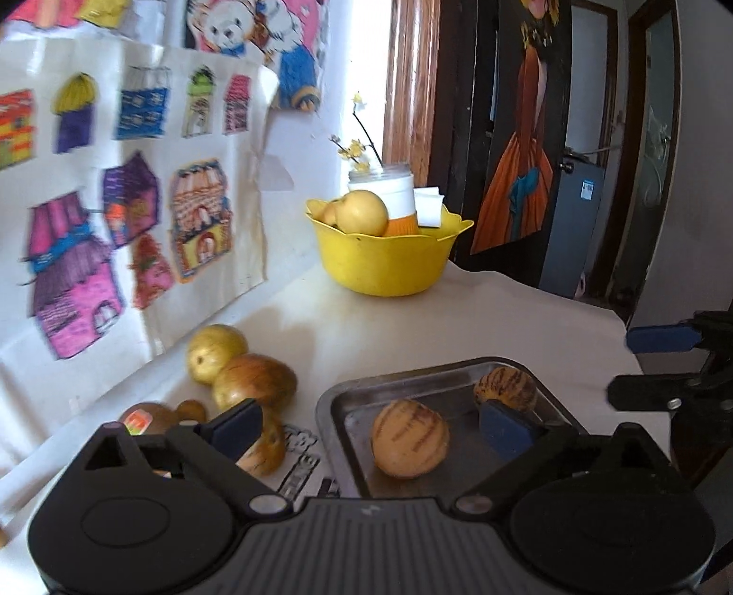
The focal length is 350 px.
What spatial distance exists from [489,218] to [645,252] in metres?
1.69

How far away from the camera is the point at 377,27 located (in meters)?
0.43

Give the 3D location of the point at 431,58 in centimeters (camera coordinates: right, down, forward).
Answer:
(9.6, -36.2, 43.3)

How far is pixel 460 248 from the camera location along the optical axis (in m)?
0.84

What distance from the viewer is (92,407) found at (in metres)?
0.21

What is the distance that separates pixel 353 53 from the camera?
18.01 inches

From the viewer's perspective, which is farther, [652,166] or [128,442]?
[652,166]

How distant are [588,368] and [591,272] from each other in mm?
2142

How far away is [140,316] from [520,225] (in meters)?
1.10

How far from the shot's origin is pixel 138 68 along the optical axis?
0.580 ft

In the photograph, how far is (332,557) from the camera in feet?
0.14

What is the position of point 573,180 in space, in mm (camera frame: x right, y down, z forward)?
(1022, -598, 1466)

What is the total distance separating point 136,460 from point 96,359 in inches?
8.02

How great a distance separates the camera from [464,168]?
0.72 metres

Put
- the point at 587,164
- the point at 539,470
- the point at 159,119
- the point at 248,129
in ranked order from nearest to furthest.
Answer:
the point at 539,470, the point at 159,119, the point at 248,129, the point at 587,164

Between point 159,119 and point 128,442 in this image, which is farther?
point 159,119

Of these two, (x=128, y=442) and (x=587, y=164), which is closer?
(x=128, y=442)

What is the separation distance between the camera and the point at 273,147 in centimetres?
37.9

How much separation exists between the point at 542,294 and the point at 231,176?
1.512 ft

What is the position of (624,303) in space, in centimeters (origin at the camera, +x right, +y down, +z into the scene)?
(175.4, 1.2, 192.7)

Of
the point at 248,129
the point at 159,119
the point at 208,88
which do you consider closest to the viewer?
the point at 159,119

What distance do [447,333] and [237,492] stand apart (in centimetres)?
34.9

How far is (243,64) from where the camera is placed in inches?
10.76
